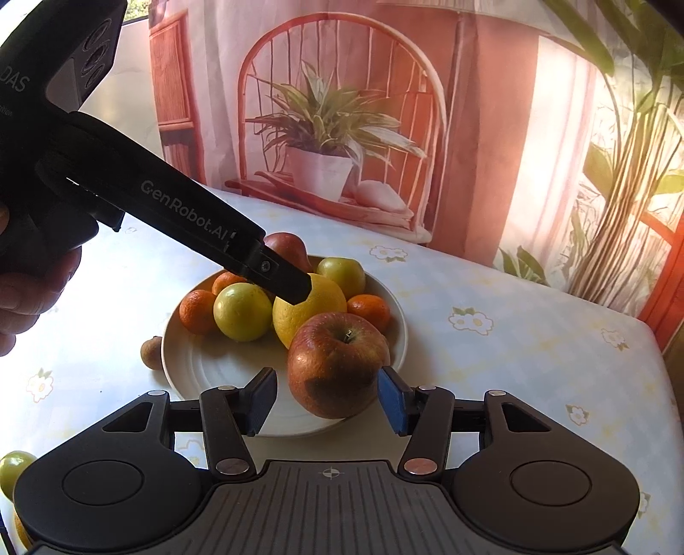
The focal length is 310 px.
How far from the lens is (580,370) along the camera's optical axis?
22.9 cm

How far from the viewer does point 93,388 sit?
215mm

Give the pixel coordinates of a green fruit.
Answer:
(13, 470)

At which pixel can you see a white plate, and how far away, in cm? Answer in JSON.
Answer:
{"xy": [205, 372], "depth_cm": 23.4}

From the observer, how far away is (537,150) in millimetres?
329

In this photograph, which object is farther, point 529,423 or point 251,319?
point 251,319

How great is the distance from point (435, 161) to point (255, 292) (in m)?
0.34

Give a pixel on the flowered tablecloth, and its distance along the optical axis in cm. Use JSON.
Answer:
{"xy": [513, 367], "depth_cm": 23.9}

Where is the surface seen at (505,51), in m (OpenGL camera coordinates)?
(0.227, 0.316, -0.265)

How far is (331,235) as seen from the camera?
409 millimetres

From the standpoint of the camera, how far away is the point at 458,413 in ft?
0.28

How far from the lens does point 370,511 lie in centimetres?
4.6

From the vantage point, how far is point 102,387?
0.22 meters

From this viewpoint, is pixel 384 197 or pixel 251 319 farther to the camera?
pixel 384 197

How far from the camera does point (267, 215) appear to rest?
452 mm

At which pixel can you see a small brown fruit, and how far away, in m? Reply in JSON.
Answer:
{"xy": [152, 352], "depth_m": 0.225}

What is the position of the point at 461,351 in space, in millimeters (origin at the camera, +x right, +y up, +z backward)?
(116, -46, -256)

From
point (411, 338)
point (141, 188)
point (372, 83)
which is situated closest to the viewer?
point (141, 188)

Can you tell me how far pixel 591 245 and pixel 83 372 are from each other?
643mm

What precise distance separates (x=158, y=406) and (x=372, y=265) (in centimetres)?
30.5

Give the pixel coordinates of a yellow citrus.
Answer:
(312, 308)

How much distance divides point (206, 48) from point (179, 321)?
58.7 cm
